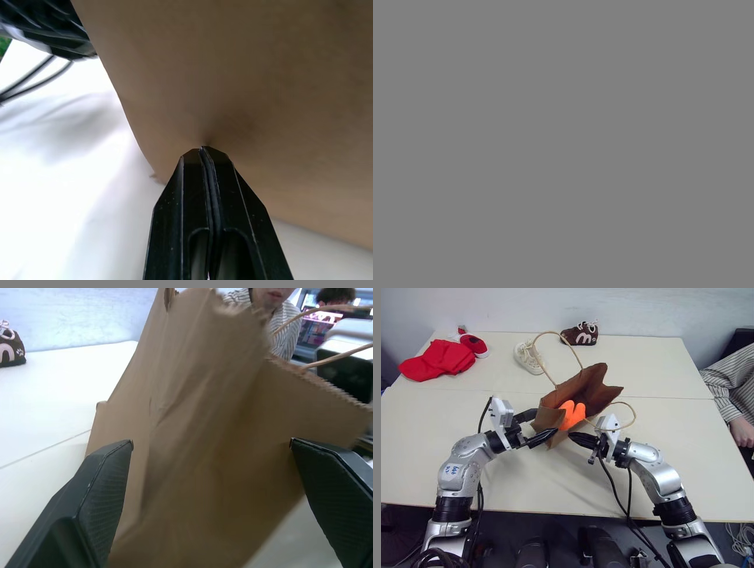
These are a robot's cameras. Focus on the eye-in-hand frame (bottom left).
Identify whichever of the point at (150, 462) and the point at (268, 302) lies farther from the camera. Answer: the point at (268, 302)
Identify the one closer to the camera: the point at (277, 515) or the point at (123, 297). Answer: the point at (277, 515)
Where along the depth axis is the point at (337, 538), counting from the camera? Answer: 7.0cm
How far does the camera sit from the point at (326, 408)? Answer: 8.5cm
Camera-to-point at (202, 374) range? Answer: 8.8cm
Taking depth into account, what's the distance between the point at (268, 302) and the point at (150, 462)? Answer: 98.4cm
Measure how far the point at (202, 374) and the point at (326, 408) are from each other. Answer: 4.9cm
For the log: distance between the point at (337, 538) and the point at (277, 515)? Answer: 3.2cm
